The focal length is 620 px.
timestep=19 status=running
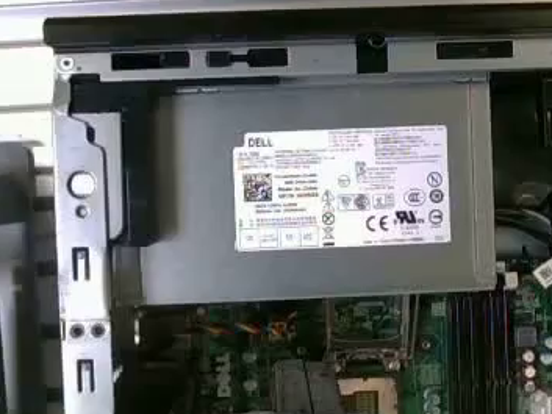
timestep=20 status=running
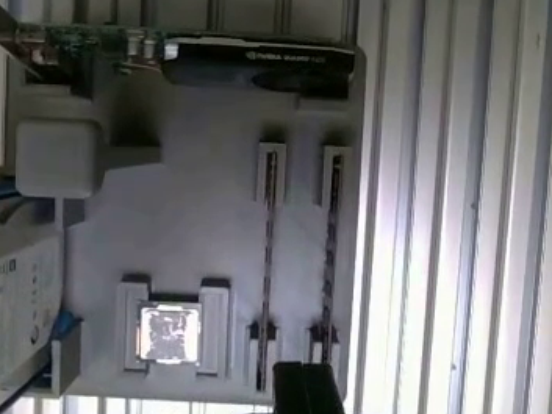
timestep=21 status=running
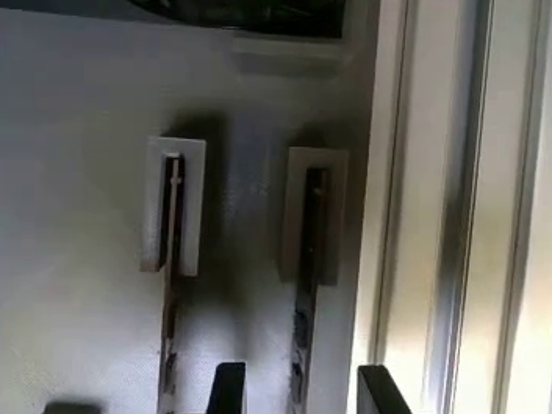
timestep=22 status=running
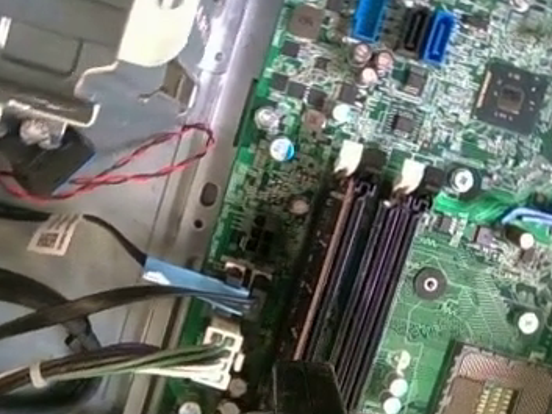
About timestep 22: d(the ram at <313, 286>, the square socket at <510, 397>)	8.9 cm
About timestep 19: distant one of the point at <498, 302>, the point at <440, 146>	The point at <498, 302>
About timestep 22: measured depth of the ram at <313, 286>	21.3 cm
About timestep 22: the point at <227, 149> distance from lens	22.4 cm
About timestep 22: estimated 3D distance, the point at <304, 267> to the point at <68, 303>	7.9 cm
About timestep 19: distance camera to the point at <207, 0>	36.8 cm
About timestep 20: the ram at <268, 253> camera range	35.9 cm
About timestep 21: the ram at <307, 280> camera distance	16.5 cm
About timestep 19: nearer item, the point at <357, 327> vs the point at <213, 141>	The point at <213, 141>
